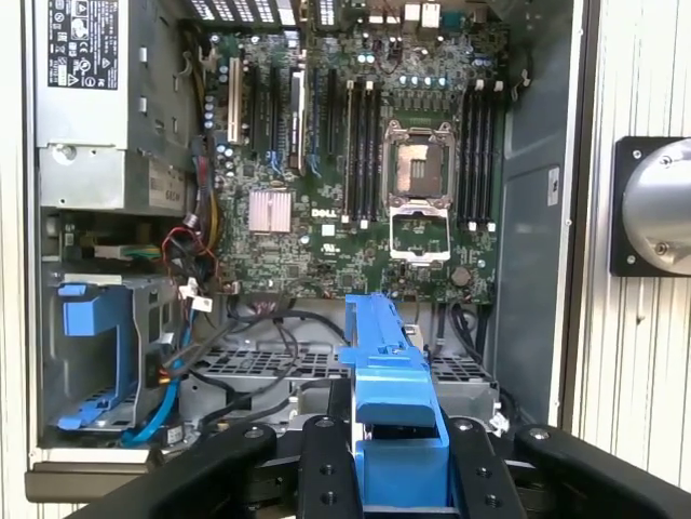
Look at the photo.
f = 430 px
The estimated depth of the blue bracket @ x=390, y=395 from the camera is 10.4 cm.
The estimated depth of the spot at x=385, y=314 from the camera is 18.2 cm.
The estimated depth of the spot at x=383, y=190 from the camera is 47.1 cm.
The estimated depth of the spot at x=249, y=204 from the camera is 46.3 cm.
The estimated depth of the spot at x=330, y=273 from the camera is 47.8 cm.
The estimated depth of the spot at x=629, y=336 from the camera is 51.2 cm.
